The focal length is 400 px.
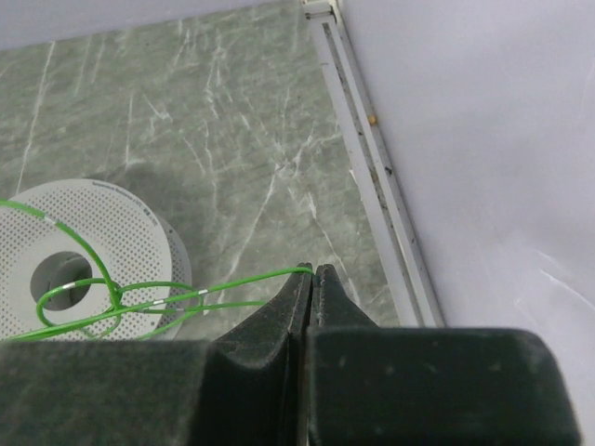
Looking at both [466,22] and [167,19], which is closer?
[466,22]

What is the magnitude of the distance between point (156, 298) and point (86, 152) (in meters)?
0.228

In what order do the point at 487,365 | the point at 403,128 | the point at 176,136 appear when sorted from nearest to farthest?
the point at 487,365 → the point at 403,128 → the point at 176,136

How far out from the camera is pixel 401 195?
494 millimetres

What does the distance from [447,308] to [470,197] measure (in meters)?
0.161

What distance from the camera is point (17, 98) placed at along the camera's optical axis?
52.3 centimetres

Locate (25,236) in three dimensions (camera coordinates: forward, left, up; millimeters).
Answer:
(400, 254, -13)

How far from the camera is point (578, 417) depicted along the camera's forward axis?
25.4 cm

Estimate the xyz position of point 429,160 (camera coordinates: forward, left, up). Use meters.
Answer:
(0.398, -0.133, 0.064)

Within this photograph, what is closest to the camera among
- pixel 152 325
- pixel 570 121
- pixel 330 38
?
pixel 570 121

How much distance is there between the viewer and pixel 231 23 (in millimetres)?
546

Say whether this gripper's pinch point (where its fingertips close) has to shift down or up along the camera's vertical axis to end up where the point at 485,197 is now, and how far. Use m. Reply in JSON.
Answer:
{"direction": "up", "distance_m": 0.038}

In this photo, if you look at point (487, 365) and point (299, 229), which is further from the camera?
point (299, 229)

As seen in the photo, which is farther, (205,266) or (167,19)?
(167,19)

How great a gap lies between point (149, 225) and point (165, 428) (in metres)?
0.389

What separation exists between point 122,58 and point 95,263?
0.291 m

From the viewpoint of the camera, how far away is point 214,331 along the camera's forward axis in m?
0.431

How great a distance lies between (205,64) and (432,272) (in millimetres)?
385

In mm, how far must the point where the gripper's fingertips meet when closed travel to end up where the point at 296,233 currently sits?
309

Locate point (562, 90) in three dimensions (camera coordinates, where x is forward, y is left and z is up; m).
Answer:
(0.203, -0.142, 0.071)

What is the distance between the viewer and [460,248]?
0.375 m

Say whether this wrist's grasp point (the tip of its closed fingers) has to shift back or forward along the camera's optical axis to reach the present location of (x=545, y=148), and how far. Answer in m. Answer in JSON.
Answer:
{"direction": "forward", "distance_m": 0.077}

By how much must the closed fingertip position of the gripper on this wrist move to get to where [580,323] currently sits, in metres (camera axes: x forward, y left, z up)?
(0.083, -0.166, -0.044)

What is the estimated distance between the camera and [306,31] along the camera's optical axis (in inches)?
21.21

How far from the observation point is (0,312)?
0.379 m

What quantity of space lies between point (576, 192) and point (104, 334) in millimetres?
379

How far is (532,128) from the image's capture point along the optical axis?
23.3 cm
